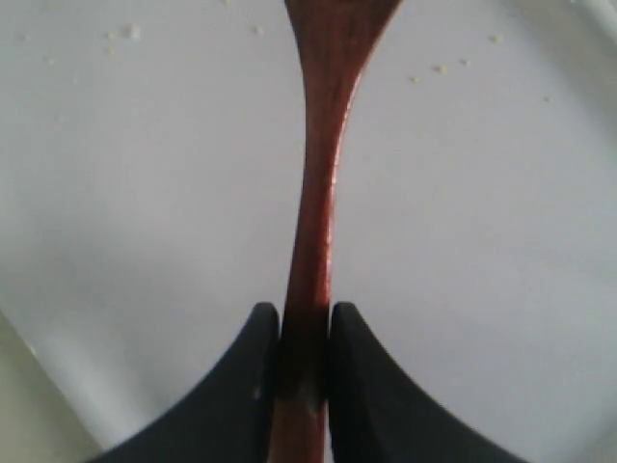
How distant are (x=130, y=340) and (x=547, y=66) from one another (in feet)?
0.502

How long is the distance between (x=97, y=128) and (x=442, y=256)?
11.4 centimetres

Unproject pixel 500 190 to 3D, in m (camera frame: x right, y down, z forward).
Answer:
(0.060, -0.006, 0.147)

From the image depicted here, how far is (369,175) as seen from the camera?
0.148 m

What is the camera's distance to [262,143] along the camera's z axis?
14.8cm

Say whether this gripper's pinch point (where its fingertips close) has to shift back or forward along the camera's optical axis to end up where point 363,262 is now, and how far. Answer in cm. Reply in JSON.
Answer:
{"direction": "forward", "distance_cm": 2.6}

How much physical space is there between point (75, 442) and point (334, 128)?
0.402ft

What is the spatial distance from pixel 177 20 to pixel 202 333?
97 mm

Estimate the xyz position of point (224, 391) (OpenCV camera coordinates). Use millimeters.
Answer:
(-13, 29, 77)

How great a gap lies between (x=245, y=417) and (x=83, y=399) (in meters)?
0.098

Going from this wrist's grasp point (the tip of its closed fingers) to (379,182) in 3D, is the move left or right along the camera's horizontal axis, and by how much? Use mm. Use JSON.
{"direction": "right", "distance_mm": 23}

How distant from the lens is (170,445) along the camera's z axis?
62mm

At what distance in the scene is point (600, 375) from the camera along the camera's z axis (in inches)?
5.67

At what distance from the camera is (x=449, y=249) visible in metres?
0.146

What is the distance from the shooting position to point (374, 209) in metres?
0.147

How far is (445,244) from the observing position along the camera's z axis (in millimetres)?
147

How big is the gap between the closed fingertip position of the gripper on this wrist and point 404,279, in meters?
0.042

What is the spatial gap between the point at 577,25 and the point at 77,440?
19.8 centimetres

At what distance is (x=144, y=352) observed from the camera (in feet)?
0.475

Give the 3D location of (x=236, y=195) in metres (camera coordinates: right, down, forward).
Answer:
(-0.022, -0.005, 0.147)

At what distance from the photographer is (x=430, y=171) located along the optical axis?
0.484 ft

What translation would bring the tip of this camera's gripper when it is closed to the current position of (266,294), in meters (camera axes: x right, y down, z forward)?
(-0.012, -0.006, 0.026)
